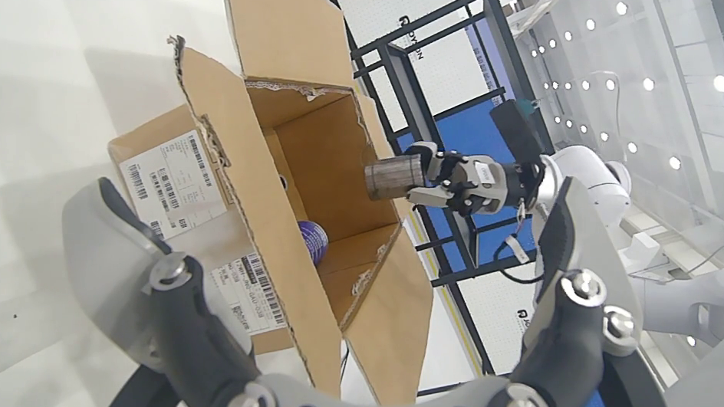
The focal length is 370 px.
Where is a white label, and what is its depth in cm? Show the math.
Pixel: (172, 186)
Edge pixels: (155, 147), (191, 227)
Apparent size = √((191 - 155)² + (227 - 147)²) = 88 px
Real size ≈ 7.6 cm
Distance from the camera = focal length · real size / apparent size = 370 · 7.6 / 88 = 32.0 cm
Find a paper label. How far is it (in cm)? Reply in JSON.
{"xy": [240, 282], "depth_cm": 31.9}
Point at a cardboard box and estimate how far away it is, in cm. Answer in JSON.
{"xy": [301, 147], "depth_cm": 61.6}
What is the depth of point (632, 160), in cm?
579.0
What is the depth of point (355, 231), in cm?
61.3
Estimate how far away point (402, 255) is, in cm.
52.5
